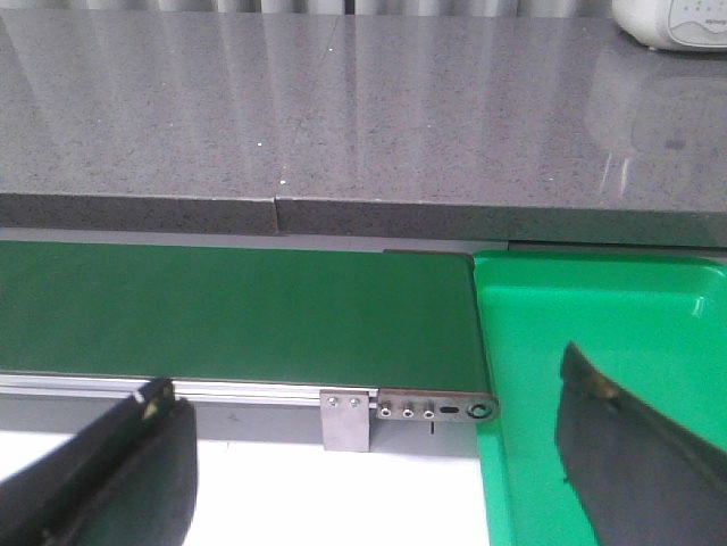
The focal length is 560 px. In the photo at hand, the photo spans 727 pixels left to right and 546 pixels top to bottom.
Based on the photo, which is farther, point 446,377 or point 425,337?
point 425,337

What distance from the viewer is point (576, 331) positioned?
1.714 ft

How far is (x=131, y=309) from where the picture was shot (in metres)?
0.44

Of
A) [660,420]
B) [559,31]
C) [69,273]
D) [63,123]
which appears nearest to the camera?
[660,420]

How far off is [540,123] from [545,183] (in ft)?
0.47

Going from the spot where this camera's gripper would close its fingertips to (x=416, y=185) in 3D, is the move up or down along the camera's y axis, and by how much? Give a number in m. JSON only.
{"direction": "up", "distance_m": 0.103}

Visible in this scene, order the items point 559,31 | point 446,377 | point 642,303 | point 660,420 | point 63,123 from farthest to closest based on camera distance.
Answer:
point 559,31, point 63,123, point 642,303, point 446,377, point 660,420

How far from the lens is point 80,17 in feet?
3.29

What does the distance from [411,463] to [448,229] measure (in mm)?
219

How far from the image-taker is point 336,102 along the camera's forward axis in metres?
0.70

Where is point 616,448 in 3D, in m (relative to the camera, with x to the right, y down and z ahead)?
(0.041, 0.030, 0.091)

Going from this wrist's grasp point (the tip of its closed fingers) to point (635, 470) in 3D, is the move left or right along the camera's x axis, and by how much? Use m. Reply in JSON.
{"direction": "right", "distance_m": 0.039}

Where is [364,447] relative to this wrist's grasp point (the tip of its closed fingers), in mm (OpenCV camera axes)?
(0, 108, 301)

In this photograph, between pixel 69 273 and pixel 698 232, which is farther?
pixel 698 232

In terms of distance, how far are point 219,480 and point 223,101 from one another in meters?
0.47

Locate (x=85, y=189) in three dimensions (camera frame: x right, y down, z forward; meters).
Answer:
(-0.260, -0.067, 0.534)

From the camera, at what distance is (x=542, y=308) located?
0.55 meters

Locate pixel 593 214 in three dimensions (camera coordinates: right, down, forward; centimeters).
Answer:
(21.3, -4.1, 51.2)

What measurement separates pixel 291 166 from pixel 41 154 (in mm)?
264

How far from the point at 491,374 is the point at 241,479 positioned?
195 millimetres

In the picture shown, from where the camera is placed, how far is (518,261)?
55.0 centimetres

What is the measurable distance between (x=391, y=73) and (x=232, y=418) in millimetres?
535

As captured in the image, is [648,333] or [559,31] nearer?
[648,333]

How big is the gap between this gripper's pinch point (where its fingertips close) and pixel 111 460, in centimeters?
5.1

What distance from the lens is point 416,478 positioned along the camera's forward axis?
406 mm

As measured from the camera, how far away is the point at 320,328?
42.5cm

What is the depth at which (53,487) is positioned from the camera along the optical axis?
7.5cm
